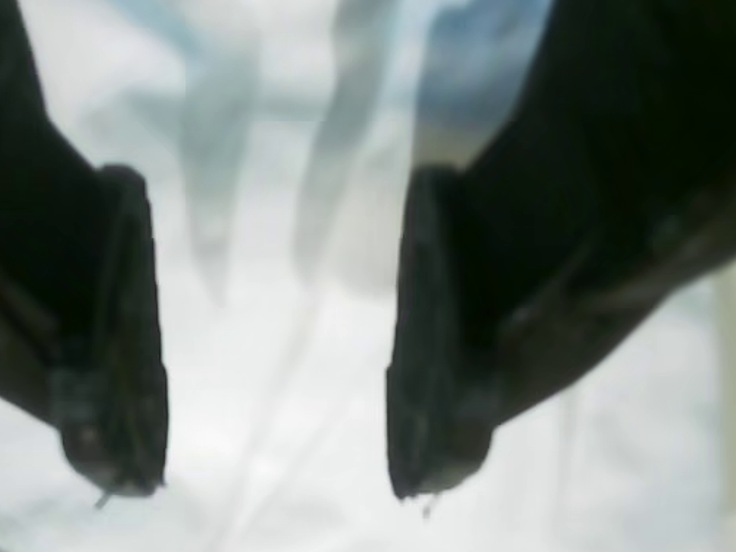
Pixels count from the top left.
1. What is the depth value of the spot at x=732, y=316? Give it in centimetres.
18.0 centimeters
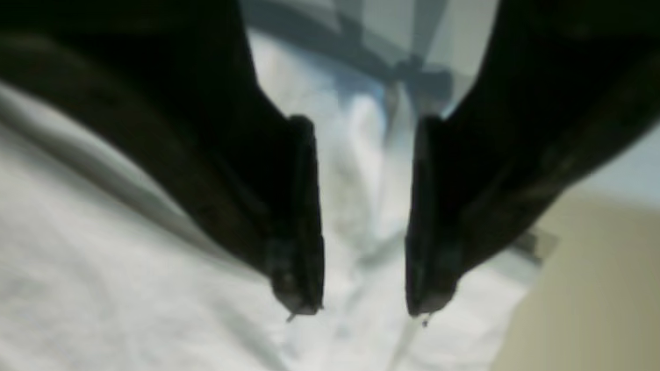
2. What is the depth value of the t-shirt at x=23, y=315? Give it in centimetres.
21.9 centimeters
